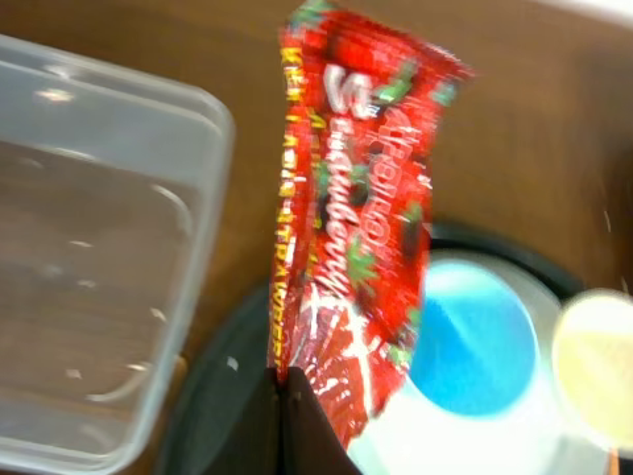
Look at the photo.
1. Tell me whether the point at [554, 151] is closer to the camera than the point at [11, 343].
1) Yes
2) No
2)
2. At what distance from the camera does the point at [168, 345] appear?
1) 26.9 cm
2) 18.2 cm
1)
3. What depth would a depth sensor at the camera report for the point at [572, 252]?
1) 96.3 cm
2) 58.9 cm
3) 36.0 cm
3)
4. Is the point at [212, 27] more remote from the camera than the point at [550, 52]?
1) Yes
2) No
2)
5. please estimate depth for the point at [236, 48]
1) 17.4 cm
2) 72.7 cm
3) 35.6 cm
3)
